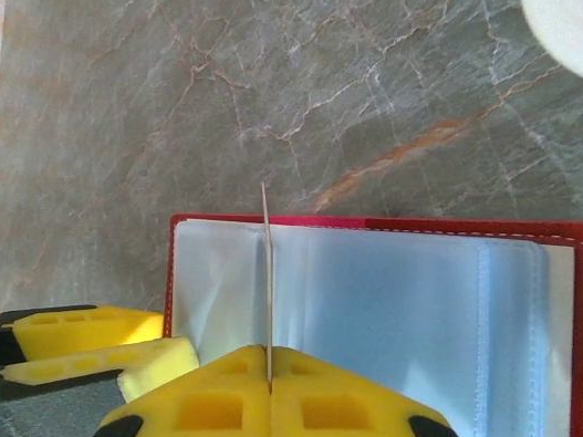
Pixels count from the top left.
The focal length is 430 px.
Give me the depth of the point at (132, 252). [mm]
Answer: Maybe 235 mm.
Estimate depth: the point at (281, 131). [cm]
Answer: About 15.8 cm.
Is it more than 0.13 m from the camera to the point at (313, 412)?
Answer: no
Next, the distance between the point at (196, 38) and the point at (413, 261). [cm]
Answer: Somewhere around 16.0 cm.
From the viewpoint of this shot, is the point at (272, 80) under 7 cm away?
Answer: no
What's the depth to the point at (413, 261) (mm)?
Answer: Maybe 97 mm.
